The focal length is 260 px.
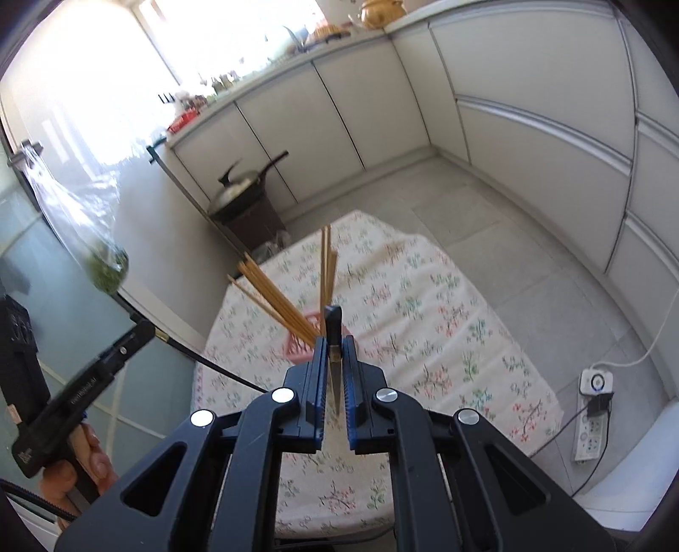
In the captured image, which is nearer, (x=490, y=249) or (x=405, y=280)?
(x=405, y=280)

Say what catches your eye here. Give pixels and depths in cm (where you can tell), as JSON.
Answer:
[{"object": "power strip", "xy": [594, 421]}, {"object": "pink lattice holder", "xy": [304, 340], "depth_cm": 37.8}]

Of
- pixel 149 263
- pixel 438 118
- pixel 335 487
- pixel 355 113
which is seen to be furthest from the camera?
pixel 355 113

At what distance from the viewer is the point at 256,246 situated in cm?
120.4

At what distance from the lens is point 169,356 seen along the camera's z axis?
0.551 m

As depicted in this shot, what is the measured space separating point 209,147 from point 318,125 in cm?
54.7

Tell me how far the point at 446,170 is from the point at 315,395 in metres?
1.352

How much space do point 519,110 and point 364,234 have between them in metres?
0.583

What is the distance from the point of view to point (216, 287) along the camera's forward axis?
1052mm

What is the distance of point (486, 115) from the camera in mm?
630

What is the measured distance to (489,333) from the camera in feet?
1.098

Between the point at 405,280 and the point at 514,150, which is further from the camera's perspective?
the point at 514,150

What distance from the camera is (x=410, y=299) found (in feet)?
1.453

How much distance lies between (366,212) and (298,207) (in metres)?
0.404

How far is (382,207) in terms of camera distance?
115.7cm

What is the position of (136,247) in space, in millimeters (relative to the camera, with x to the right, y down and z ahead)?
(-648, -109, 665)

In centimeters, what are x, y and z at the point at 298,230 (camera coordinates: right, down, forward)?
(-19.4, -26.6, 135.4)

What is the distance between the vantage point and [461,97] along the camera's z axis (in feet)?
2.297
